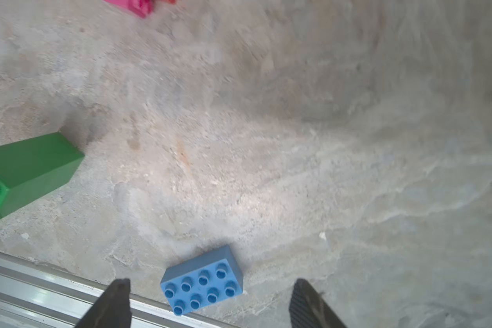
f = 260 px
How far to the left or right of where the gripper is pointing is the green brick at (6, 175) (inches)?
Laterally, the green brick at (6, 175) lies away from the gripper tips by 5.1in left.

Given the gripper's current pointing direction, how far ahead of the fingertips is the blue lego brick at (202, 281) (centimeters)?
Projected onto the approach axis, the distance from the fingertips to the blue lego brick at (202, 281) comes to 8.4cm.

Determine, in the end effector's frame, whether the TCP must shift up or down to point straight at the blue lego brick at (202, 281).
In the end effector's frame, pointing straight at the blue lego brick at (202, 281) requires the gripper to move down.

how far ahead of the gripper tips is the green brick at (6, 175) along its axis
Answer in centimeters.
In the pointing direction, the distance still to close between the jaws and the green brick at (6, 175) is 7.7cm.

